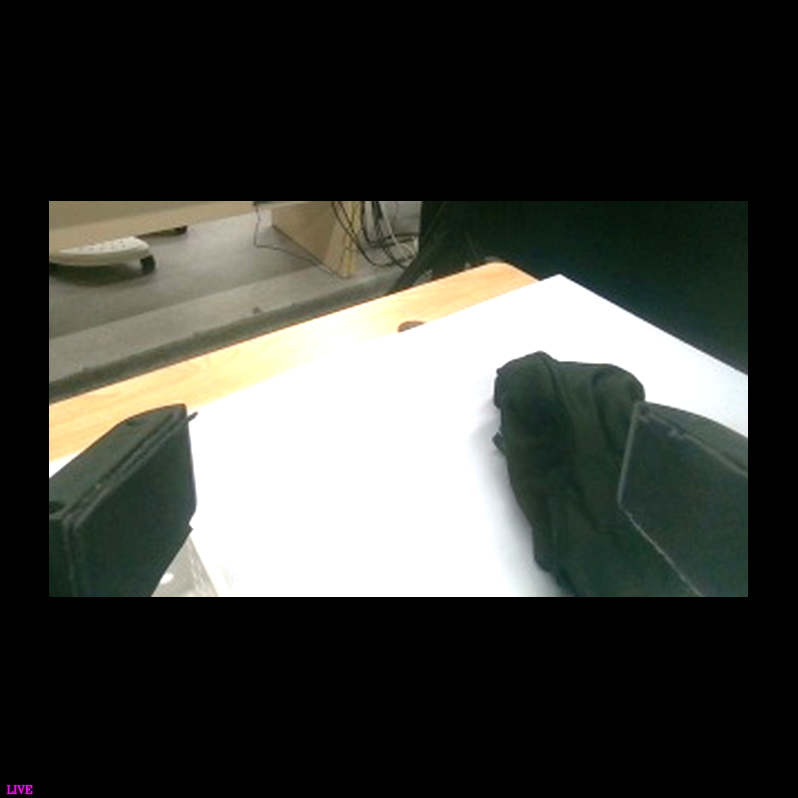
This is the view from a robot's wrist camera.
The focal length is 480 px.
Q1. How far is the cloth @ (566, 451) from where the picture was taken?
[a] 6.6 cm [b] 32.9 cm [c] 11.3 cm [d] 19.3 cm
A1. [b]

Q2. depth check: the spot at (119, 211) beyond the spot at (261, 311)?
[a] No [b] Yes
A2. [a]

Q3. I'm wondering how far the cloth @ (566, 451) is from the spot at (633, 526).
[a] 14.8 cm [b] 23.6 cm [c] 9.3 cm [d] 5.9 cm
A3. [d]

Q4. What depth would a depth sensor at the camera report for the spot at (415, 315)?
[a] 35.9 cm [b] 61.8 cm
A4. [b]

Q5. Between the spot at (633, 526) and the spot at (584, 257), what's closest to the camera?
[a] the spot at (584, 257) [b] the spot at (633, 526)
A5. [b]

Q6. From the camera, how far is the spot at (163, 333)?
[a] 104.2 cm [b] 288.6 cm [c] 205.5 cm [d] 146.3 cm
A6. [d]

